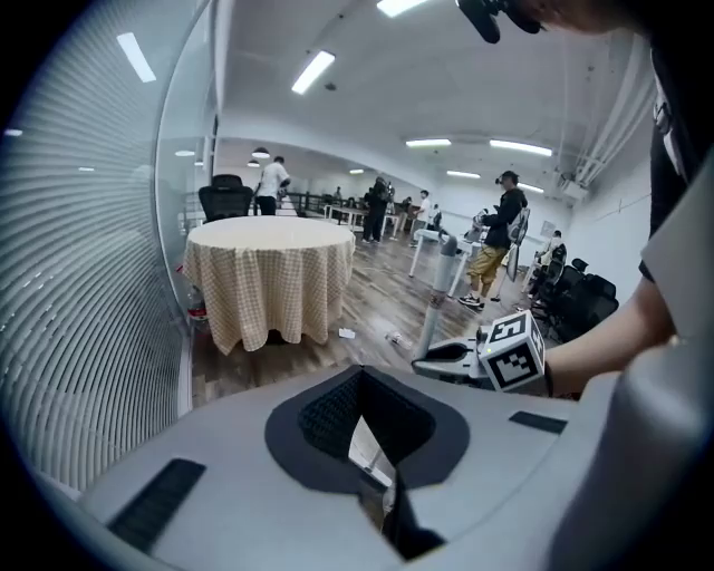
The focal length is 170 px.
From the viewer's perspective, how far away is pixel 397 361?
110.3 centimetres

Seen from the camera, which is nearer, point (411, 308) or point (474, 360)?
point (474, 360)

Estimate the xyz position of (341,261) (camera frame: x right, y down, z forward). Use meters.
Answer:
(-0.082, -0.113, 0.855)

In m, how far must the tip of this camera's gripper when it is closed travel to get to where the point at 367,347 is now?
1.160

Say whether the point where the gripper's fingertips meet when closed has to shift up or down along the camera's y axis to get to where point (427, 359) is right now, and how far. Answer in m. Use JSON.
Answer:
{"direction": "down", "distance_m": 0.077}

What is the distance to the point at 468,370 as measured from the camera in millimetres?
200

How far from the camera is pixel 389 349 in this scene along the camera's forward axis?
119.8cm

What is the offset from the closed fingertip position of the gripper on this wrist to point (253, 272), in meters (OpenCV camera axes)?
(-0.406, -0.095, 0.474)

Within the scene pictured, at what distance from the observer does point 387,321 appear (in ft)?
4.940

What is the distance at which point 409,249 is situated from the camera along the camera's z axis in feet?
14.508

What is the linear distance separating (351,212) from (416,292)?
8.845ft

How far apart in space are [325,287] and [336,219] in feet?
15.869

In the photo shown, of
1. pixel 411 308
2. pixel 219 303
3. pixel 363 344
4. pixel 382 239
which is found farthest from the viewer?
pixel 382 239

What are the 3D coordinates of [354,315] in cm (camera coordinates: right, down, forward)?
(-3.4, 29.1, 152.4)

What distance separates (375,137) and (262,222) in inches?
193.81

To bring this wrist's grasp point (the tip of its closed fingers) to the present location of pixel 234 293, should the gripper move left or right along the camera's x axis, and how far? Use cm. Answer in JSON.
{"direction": "left", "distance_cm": 51.3}

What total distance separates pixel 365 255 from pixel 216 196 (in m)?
2.487

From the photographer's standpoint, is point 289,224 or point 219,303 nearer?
point 219,303

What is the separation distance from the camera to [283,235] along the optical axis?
0.778 meters

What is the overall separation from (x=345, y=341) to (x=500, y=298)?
2.888 meters

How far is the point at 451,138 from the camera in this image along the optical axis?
345.8cm

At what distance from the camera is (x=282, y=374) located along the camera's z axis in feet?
2.898

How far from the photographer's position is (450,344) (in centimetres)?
26.8

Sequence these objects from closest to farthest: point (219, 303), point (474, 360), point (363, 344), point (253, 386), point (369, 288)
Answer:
point (474, 360) → point (219, 303) → point (253, 386) → point (363, 344) → point (369, 288)

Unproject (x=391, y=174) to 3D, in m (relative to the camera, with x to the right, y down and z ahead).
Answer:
(1.101, -3.639, 4.989)

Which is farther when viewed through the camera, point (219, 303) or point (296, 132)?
point (296, 132)

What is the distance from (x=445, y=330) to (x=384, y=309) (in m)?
0.636
